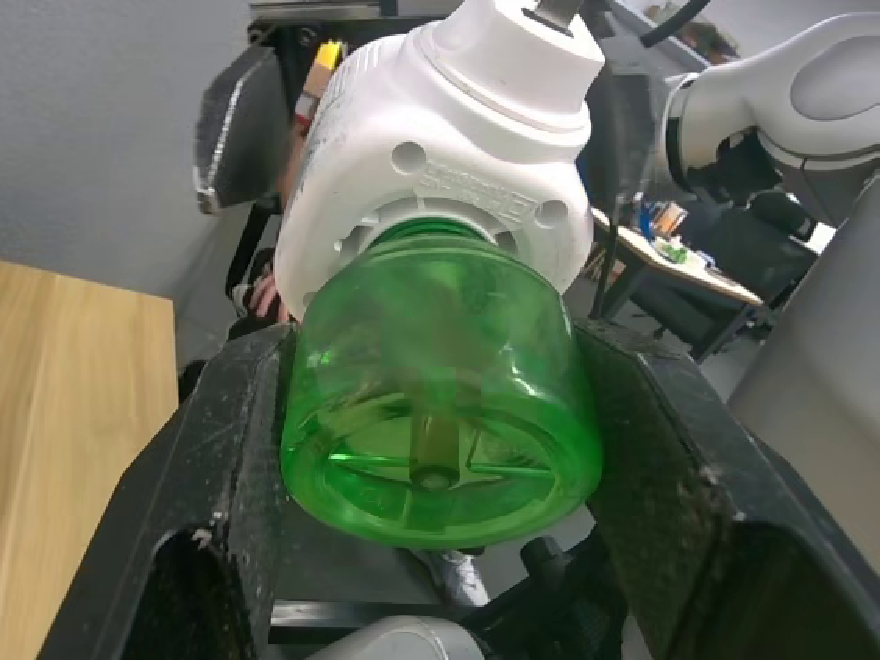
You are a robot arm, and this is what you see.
**Determine whether the translucent green liquid bottle @ [440, 428] is wider than 6 centimeters.**
No.

**Depth of the translucent green liquid bottle @ [440, 428] from the viewer? Answer in a sentence.**
That's 7.8 centimeters.

